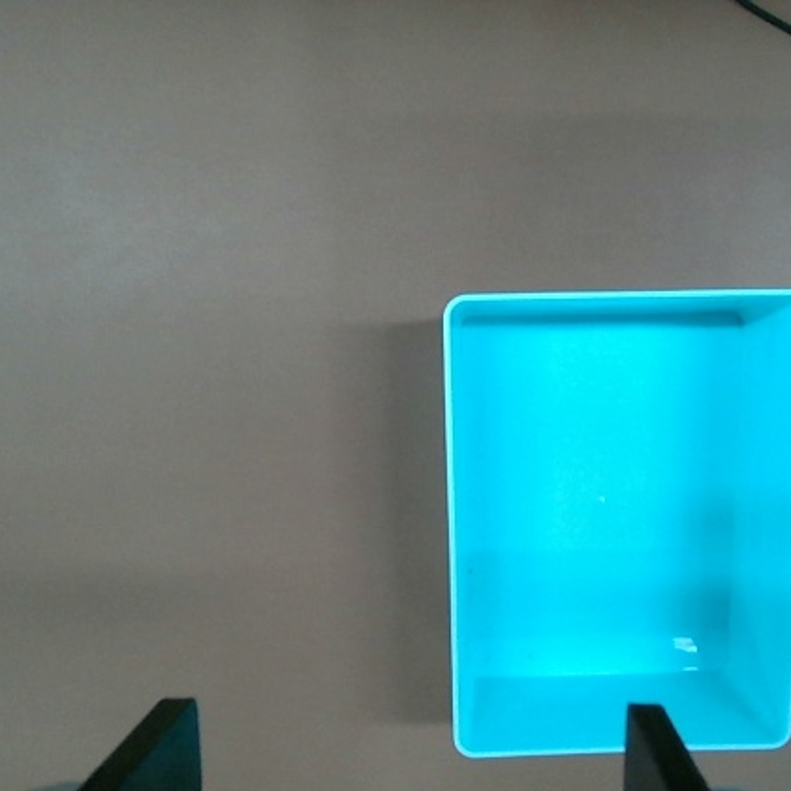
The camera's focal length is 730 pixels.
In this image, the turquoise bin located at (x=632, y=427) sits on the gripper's right.
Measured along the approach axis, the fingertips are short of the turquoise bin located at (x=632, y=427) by 39.7cm.
